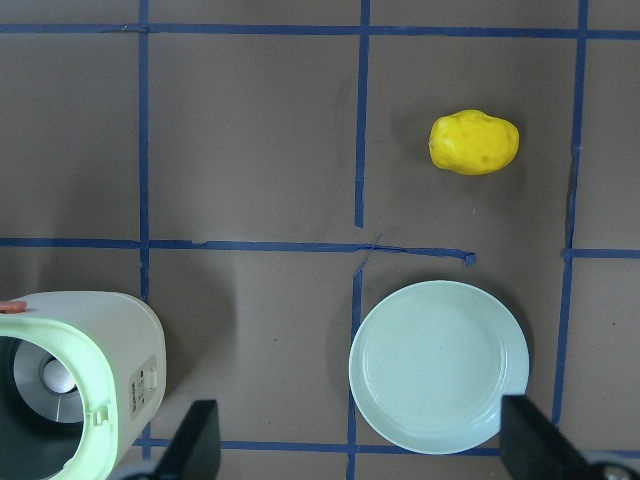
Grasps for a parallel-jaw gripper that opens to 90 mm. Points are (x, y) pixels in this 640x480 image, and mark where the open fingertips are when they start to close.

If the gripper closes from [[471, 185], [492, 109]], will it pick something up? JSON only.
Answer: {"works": true}

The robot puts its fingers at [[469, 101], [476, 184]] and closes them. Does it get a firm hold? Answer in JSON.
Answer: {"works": true}

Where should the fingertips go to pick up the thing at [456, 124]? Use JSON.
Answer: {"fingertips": [[457, 183], [482, 105]]}

